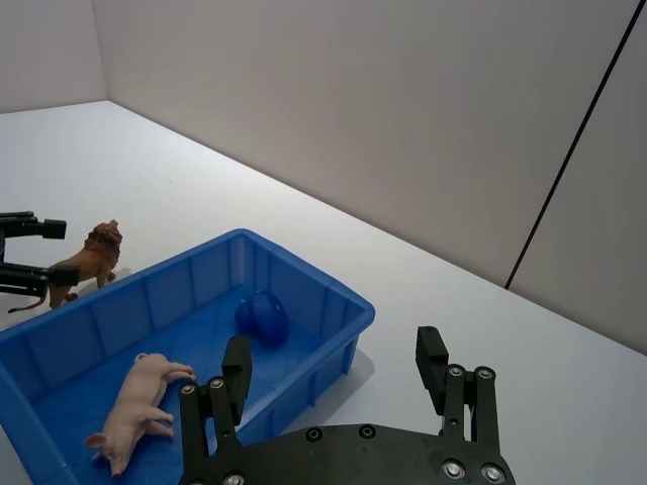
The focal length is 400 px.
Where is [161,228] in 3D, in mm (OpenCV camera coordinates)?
(-218, -19, 542)

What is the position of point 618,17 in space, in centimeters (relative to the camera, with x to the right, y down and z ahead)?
(26.6, -20.3, 35.5)

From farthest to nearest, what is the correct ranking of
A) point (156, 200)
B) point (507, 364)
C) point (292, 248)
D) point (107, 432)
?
point (156, 200) > point (292, 248) > point (507, 364) > point (107, 432)

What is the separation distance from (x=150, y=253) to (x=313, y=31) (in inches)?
14.78

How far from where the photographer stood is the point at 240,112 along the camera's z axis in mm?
705

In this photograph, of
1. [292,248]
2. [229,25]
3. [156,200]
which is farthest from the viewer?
[229,25]

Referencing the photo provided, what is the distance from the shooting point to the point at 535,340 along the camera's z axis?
1.424ft

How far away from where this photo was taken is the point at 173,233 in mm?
534

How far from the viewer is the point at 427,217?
1.811 ft

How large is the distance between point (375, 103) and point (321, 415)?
399 millimetres

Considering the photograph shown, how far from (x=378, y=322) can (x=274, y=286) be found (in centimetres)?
11.9

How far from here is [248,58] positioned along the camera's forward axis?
646 mm

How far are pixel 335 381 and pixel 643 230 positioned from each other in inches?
13.59

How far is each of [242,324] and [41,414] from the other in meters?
0.17

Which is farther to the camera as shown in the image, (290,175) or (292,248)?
(290,175)

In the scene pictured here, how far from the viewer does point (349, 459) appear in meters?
0.10

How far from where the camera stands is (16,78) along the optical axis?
80.6cm

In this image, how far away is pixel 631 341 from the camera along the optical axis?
444 millimetres

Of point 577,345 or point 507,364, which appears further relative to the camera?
point 577,345

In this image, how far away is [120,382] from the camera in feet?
1.09

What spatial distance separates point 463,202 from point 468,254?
2.83 inches

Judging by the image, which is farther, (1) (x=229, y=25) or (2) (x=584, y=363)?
(1) (x=229, y=25)

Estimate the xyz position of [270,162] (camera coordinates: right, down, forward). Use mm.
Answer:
(-90, -143, 704)
